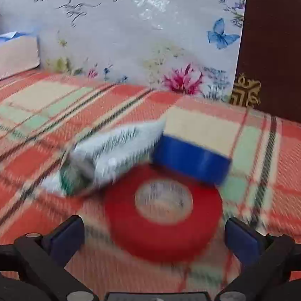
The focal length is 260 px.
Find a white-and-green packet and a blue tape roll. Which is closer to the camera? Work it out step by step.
White-and-green packet: pixel (105, 158), depth ≈ 13.7 cm
Blue tape roll: pixel (191, 160), depth ≈ 16.0 cm
Comparison: 13.7 < 16.0
Closer to the camera: white-and-green packet
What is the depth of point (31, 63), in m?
0.382
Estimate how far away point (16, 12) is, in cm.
35.8
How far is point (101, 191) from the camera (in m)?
0.176
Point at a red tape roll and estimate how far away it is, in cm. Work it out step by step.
Position in the image: (163, 222)
Endpoints: (105, 198), (213, 234)
Apparent span = √((213 − 105)² + (234 − 198)²) = 114 px
Real span ≈ 6.8 cm
Distance from the camera = focal length × real span ÷ apparent span = 260 × 6.8 ÷ 114 = 15.5 cm
